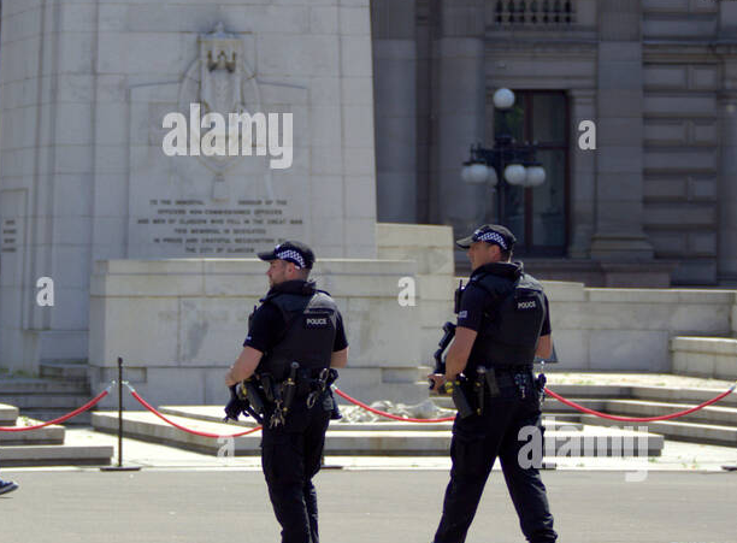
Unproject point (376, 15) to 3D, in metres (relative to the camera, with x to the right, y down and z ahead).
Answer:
(0.17, -5.40, 50.32)

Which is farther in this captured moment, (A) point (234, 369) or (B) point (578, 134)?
(B) point (578, 134)

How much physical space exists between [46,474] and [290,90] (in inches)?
310

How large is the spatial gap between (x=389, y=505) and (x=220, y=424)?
5651 mm

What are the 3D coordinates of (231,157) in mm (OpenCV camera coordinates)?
(-1536, -1287, 26850)

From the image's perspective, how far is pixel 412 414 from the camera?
25274 millimetres

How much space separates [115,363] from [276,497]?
12.3m

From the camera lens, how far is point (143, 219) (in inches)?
1056

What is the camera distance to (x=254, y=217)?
27.0 m

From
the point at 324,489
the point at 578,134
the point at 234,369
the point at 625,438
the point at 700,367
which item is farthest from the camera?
the point at 578,134

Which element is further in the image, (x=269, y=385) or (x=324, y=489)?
(x=324, y=489)

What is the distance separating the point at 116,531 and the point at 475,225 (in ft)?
109

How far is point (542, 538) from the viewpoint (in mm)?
12975

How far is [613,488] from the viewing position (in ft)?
66.6

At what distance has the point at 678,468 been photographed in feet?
74.9

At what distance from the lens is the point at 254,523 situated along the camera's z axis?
54.2 feet

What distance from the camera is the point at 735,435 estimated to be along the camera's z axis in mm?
25497

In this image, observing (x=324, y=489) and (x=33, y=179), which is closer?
(x=324, y=489)

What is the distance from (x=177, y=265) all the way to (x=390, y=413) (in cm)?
281

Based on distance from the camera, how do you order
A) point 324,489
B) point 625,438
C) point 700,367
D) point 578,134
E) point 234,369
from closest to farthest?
point 234,369 < point 324,489 < point 625,438 < point 700,367 < point 578,134

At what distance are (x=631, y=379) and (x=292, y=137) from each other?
19.6 ft

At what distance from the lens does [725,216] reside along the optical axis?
52.5 meters

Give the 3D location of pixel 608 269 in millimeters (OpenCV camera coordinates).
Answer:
(5036, -56, 50628)
